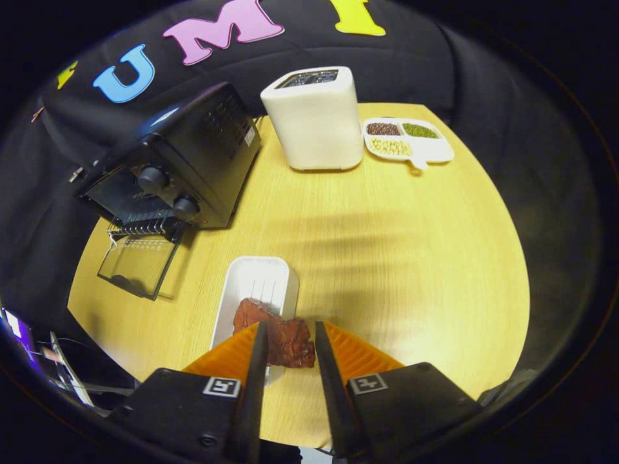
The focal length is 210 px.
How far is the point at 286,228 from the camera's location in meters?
0.284

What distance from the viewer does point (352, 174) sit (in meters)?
0.314

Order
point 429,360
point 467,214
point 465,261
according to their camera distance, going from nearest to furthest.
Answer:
point 429,360 → point 465,261 → point 467,214

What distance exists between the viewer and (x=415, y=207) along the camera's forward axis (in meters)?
0.260

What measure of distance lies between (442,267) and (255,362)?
8.79 inches

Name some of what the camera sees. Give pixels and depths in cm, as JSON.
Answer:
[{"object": "open toaster oven", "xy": [178, 167], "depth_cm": 19.1}, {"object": "meat", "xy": [284, 338], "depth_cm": 13.9}, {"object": "white tray", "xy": [255, 283], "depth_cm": 23.5}]

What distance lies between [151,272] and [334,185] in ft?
1.175

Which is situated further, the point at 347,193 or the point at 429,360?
the point at 347,193

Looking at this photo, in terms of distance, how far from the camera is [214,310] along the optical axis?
9.35 inches

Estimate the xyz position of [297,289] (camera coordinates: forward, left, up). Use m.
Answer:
(0.228, 0.012, -0.074)

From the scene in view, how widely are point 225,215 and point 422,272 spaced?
0.270m

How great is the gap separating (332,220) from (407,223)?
100 mm

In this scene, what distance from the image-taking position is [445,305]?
0.184 metres

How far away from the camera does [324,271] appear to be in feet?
0.790

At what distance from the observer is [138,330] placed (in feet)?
0.778

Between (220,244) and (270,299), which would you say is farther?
(220,244)

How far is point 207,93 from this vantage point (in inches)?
8.75

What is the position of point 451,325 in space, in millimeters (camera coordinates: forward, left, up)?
(169, -159, -112)
